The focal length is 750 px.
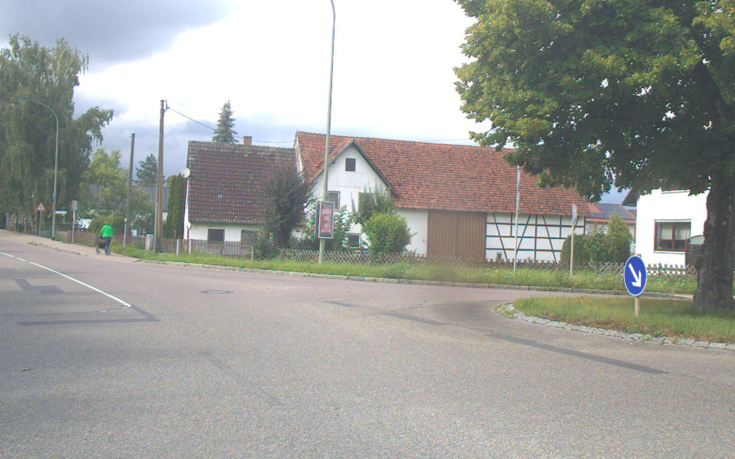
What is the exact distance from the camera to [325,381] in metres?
7.41

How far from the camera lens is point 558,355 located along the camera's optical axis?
30.3 ft

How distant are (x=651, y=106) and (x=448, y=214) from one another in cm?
3584

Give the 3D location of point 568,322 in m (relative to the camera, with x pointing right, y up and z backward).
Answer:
(3.22, -1.41, -12.11)

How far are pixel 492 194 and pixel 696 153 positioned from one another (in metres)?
40.5

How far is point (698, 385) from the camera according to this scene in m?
7.53

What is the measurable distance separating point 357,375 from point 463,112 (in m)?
7.49

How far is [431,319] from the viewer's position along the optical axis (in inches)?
512

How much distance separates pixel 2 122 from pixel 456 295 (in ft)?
219

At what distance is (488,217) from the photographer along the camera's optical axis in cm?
5240

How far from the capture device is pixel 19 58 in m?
74.6

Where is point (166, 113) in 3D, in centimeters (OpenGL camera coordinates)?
(-1129, 623, -4218)

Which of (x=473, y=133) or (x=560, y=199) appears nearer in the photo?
(x=473, y=133)

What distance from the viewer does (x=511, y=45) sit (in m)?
13.4

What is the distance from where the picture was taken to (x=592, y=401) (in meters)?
6.71

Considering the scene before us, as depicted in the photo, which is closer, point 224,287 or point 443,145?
point 224,287

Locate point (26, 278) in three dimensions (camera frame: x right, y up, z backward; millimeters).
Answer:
(-9747, -1337, -21571)

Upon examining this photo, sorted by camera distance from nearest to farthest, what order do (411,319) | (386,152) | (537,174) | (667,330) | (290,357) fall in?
(290,357)
(667,330)
(411,319)
(537,174)
(386,152)

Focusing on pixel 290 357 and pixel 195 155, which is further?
pixel 195 155

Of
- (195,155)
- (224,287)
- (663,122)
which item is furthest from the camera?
(195,155)

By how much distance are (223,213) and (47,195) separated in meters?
30.9

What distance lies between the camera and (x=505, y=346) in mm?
9972

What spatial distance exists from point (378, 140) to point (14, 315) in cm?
4318
